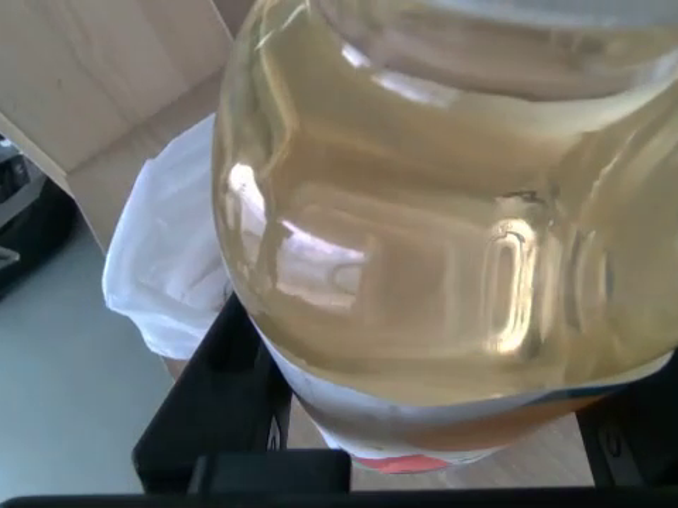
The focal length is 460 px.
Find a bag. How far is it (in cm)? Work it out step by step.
Location: (167, 282)
Edges: (154, 158), (174, 358)
Size in the image = √((174 − 154)² + (358 − 158)²) = 201 px
True size ≈ 17.6 cm
Distance from the camera = focal length × true size ÷ size in the image = 460 × 17.6 ÷ 201 = 40.3 cm
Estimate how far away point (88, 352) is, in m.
1.443
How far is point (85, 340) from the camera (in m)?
1.474
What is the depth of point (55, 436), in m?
1.279
